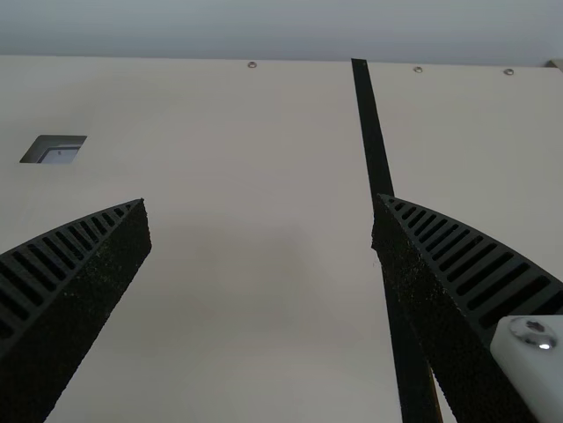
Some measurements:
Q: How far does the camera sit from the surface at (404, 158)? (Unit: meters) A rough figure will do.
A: about 0.41 m
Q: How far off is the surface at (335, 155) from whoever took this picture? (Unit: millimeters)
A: about 409 mm
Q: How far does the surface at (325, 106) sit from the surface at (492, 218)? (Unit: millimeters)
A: about 247 mm
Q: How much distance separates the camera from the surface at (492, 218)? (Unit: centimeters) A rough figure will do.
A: about 35 cm
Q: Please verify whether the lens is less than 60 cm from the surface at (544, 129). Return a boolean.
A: true
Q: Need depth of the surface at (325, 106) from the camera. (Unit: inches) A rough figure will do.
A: about 18 in
